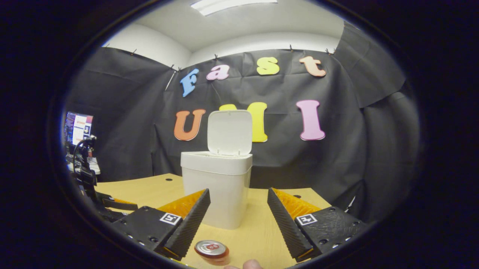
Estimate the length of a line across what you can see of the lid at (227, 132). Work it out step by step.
True span ≈ 18.8 cm
Edges: (207, 132), (252, 132)
Apparent span = 252 − 207 = 45 px
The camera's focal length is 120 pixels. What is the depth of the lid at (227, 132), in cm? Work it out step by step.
Depth = focal length × true span / apparent span = 120 × 18.8 / 45 = 50.1 cm
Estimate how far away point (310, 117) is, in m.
0.65
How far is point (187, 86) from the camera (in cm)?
105.4
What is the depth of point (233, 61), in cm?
97.3
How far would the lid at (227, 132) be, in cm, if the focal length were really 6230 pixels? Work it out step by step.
Depth = focal length × true span / apparent span = 6230 × 18.8 / 45 = 2602.8 cm
